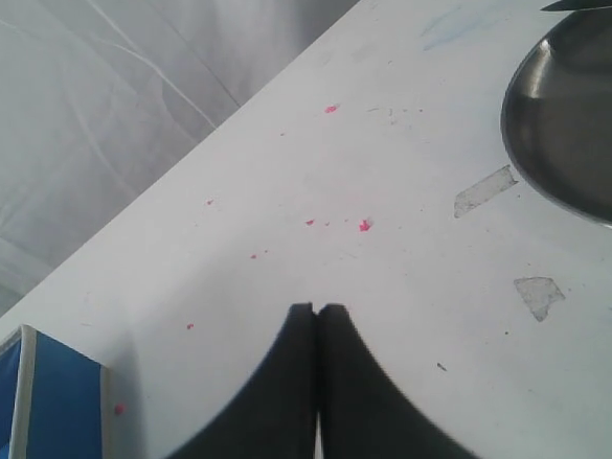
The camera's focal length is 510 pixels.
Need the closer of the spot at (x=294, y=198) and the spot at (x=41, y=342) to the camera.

spot at (x=41, y=342)

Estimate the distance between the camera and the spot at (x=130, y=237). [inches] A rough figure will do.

24

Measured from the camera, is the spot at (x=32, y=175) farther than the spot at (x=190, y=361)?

yes

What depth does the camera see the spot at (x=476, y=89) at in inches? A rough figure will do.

18

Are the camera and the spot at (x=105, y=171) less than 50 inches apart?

yes

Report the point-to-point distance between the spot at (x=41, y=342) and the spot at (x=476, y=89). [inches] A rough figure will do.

17

